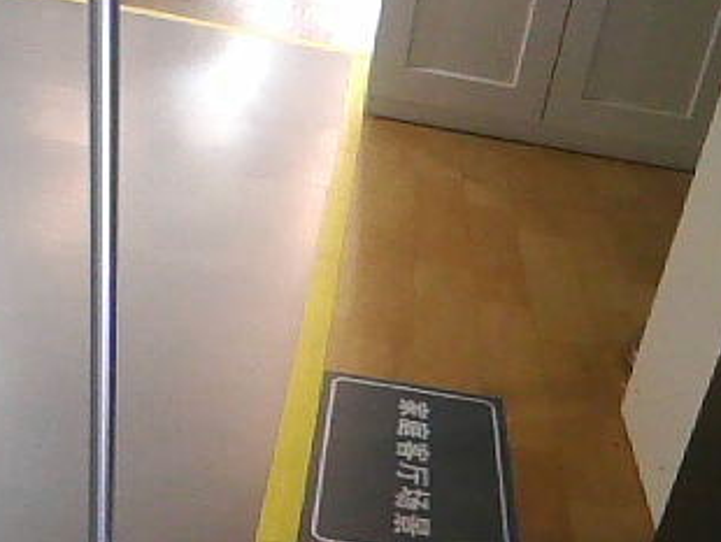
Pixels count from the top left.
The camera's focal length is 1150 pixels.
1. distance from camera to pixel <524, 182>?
I'd estimate 3.01 metres.
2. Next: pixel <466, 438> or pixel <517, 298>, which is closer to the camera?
It's pixel <466, 438>.
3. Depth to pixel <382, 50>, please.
Roughly 3.26 metres.
